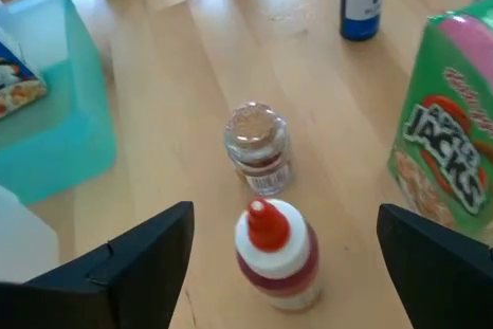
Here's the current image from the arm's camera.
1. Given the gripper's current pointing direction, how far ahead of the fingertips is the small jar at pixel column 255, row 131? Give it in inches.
4 inches
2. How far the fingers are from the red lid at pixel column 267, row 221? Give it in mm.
7 millimetres
